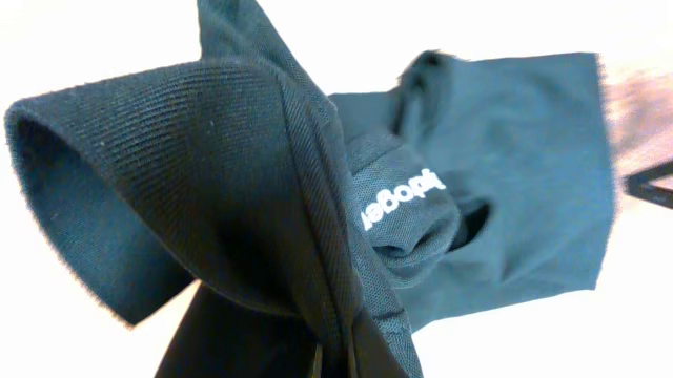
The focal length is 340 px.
### How far from the camera would you say the point at (186,149) is? Reply in plain English.
Roughly 7.3 centimetres.

### What distance is the point at (239,161) from the camera at? Reply in plain English.
I'd estimate 8.2 centimetres.

### What's the depth to the point at (99,327)? Reply in plain English.
25.3 centimetres from the camera.

### How far would I have to move to get from the point at (118,119) to the point at (239,161) in a straight line? Reply in plain English.
About 2.6 centimetres.

### Verify: the point at (489,254) has smaller depth from the camera than the point at (118,119). (Y/N)
N

### I want to know how far the point at (596,295) is from the camera. Reply in plain English.
The depth is 31.0 centimetres.

### please estimate depth for the point at (451,19)
Reply in plain English.
About 27.1 centimetres from the camera.

